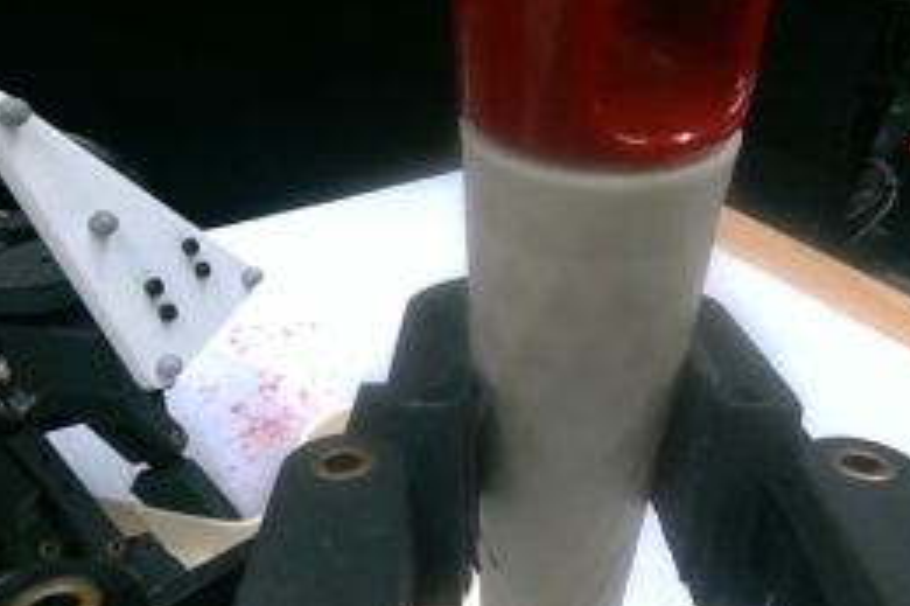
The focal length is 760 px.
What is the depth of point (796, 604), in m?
0.072
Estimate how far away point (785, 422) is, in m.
0.075
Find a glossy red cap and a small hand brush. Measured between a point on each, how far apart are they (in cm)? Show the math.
Glossy red cap: pixel (614, 22), depth ≈ 5.7 cm
Small hand brush: pixel (593, 429), depth ≈ 8.1 cm
Gap in the image plane ≈ 3.4 cm
Depth gap = 8.1 - 5.7 = 2.4 cm
Distance = √(gap in the image plane² + depth gap²) = √(3.4² + 2.4²) = 4.2 cm
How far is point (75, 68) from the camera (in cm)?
88.0
